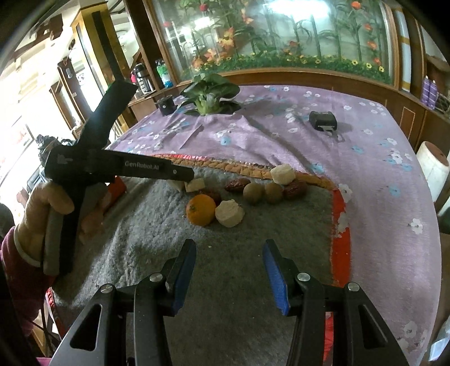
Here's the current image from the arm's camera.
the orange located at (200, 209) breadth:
0.03 metres.
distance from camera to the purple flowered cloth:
0.20 metres.
